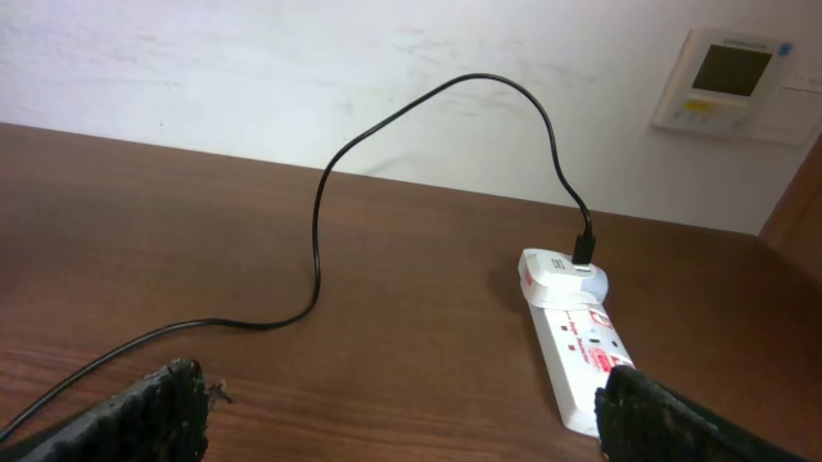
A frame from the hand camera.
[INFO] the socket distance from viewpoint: 336 millimeters
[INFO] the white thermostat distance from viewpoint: 525 millimeters
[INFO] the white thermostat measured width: 136 millimeters
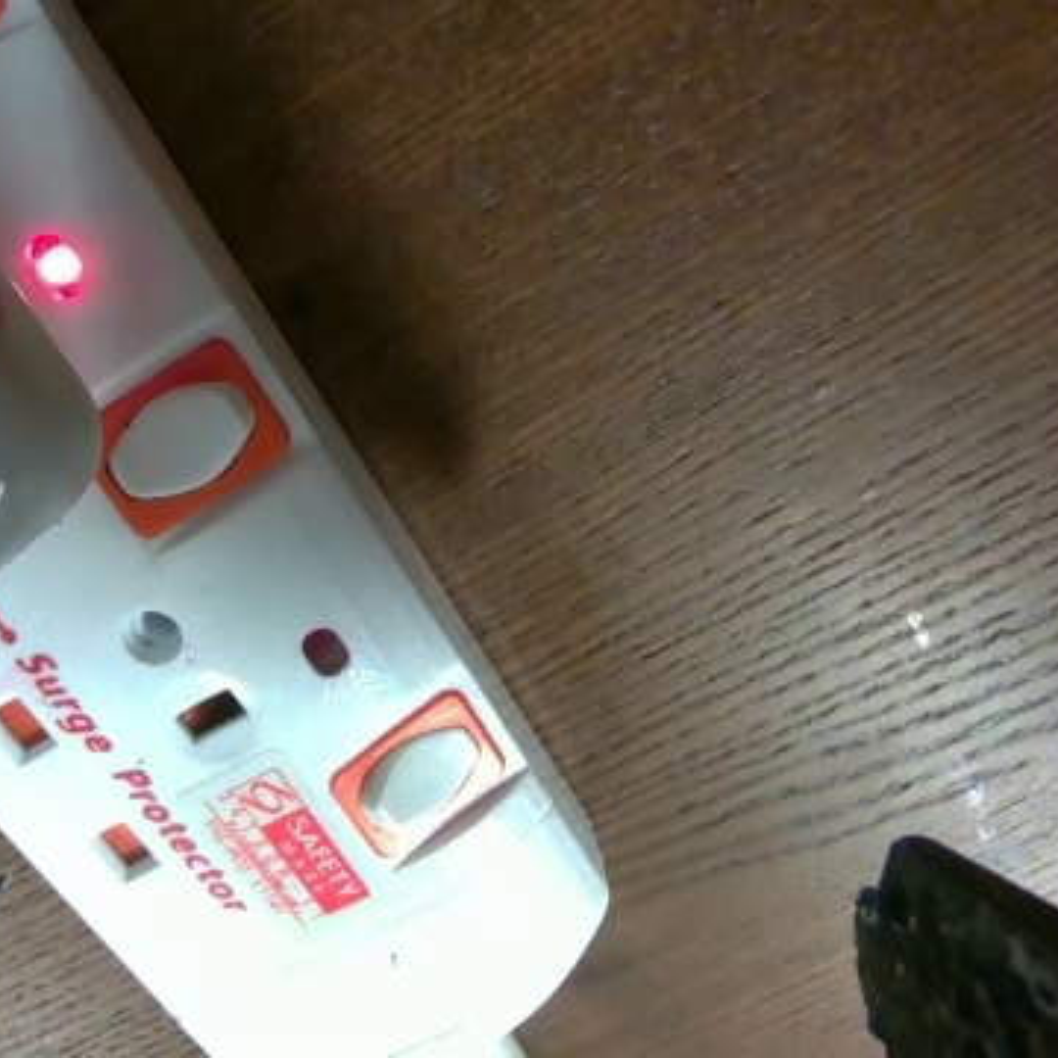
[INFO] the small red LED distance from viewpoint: 103 millimeters
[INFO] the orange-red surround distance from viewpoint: 113 millimeters
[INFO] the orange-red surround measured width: 22 millimeters
